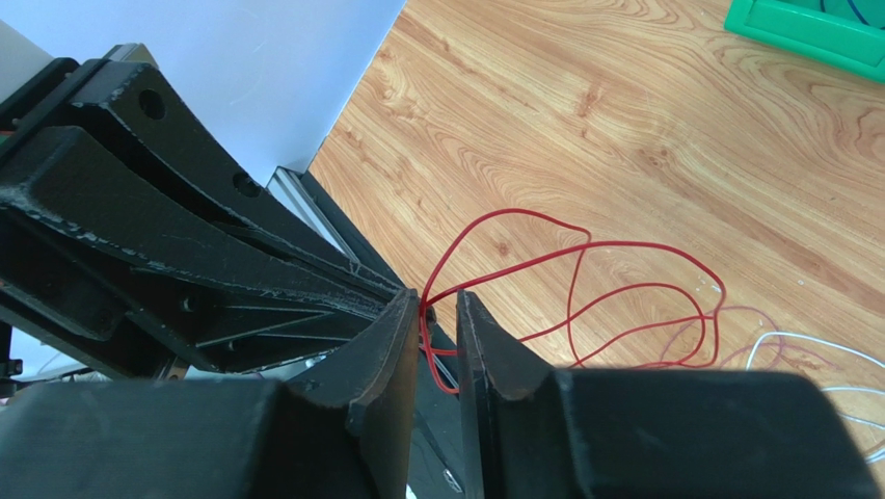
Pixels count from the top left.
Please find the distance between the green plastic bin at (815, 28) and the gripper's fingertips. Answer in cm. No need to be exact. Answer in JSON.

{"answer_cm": 36}

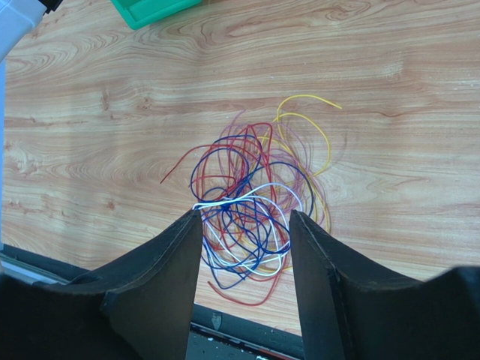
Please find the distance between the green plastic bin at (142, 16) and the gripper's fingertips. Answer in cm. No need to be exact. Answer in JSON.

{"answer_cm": 40}

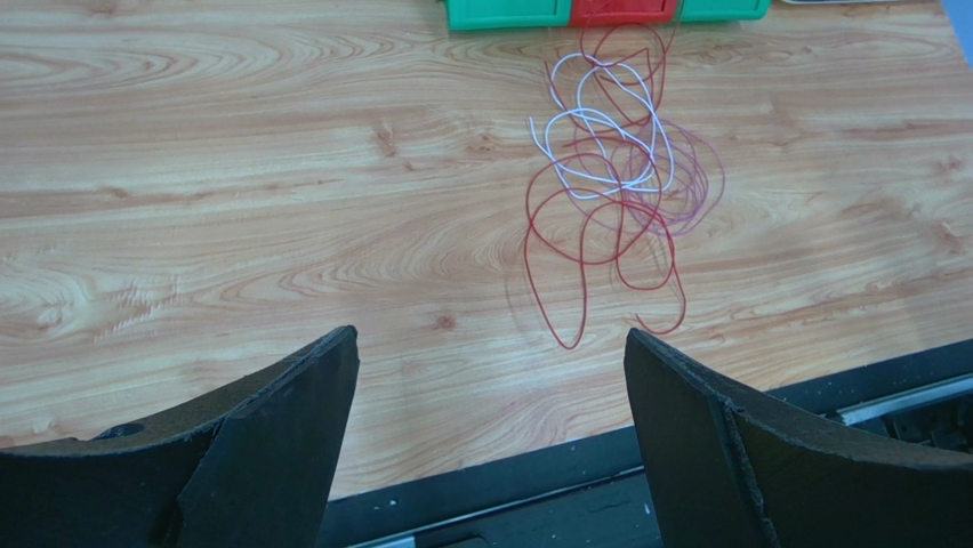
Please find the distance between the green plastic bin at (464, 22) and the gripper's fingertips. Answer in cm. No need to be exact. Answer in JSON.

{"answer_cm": 39}

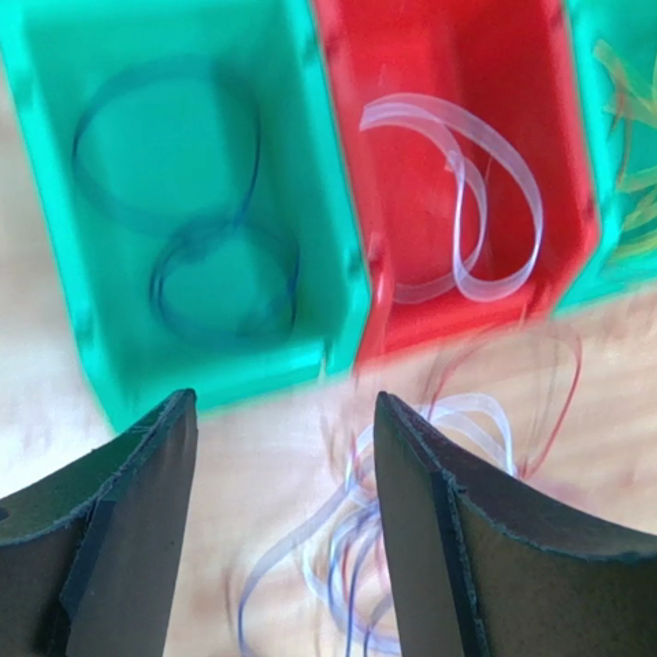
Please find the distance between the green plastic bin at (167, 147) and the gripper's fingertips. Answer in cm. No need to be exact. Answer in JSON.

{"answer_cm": 19}

